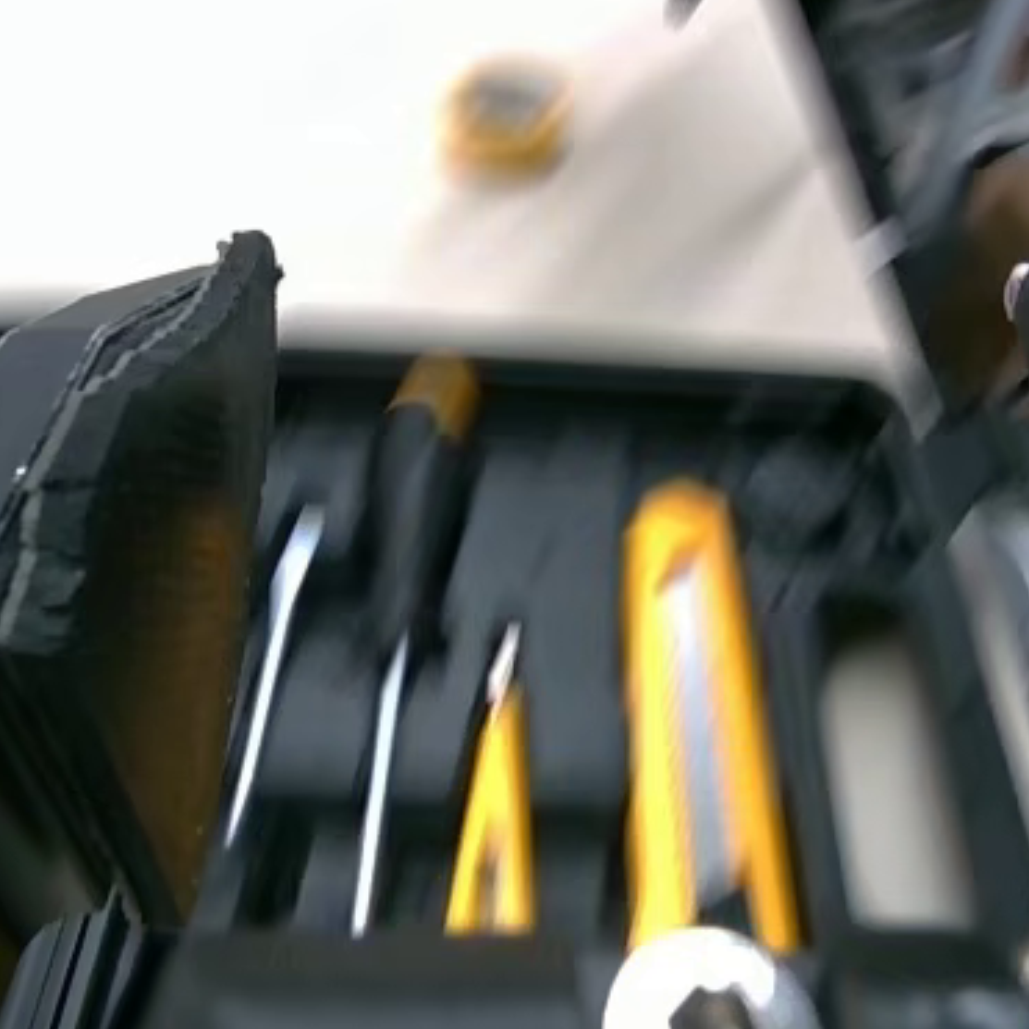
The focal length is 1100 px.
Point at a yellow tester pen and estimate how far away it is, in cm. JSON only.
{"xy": [705, 847], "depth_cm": 22.0}
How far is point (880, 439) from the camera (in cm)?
31.1
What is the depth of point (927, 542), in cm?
27.9
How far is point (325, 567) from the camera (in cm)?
26.5
